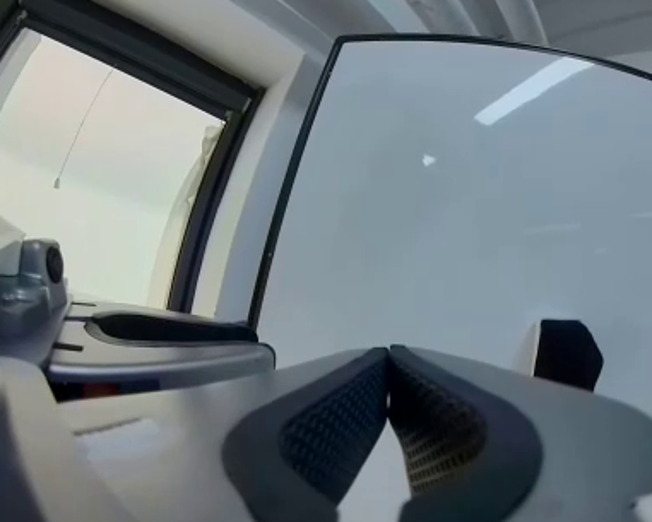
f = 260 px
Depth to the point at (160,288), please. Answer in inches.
Roughly 30.8 inches
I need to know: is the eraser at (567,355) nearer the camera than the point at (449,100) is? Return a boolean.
True
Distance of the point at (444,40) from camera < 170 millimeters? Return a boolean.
False
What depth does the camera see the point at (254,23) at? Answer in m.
Roughly 0.500 meters
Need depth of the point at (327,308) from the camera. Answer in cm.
Roughly 36.4 centimeters
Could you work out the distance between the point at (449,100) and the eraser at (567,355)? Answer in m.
Roughly 0.392 meters
